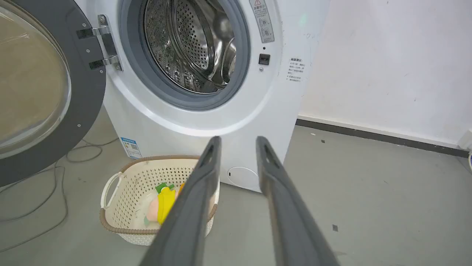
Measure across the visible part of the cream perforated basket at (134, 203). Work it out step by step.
True span ~ 24.6 cm
Edge pixels: (117, 233), (161, 156)
Span in pixels = sqrt((161 - 117)**2 + (233 - 156)**2) = 89 px
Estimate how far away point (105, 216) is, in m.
0.441
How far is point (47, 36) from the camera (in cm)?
34.2
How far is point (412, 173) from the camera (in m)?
0.773
